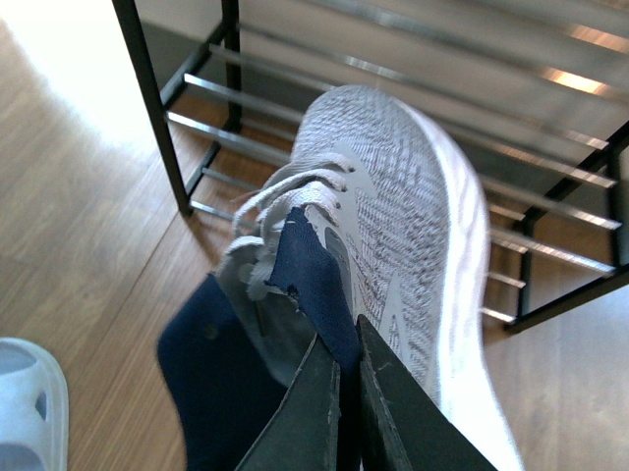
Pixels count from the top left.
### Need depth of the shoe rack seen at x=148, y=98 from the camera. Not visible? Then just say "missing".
39 cm

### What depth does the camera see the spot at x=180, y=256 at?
55 cm

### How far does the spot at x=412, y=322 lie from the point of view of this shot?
13 cm

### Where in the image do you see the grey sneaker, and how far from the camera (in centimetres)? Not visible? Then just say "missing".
x=393, y=196, 15 cm

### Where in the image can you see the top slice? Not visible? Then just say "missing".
missing

